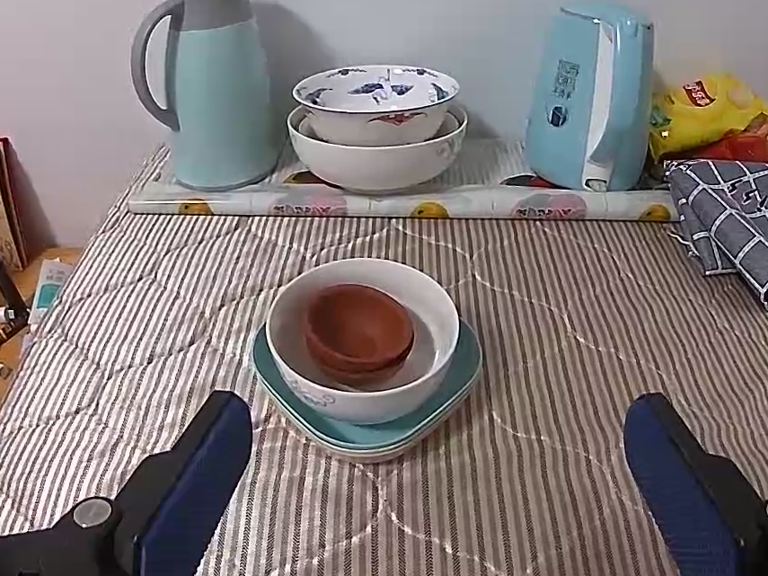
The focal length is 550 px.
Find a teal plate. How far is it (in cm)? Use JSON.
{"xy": [349, 440], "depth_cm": 31.9}
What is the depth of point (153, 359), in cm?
39.9
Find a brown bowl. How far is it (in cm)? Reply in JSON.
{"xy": [355, 326], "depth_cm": 36.8}
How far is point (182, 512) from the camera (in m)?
0.08
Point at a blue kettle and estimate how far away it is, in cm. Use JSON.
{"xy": [594, 79], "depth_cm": 54.0}
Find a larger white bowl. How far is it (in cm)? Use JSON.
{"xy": [414, 290], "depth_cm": 38.4}
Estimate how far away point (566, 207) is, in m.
0.56
